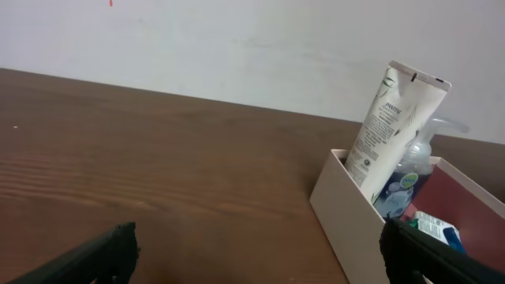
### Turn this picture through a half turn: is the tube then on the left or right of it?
left

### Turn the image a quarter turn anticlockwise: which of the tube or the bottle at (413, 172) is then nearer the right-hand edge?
the bottle

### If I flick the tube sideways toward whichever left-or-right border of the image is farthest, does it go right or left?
left

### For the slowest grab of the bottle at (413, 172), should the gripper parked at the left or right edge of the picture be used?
left

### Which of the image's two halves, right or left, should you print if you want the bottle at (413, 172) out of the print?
left

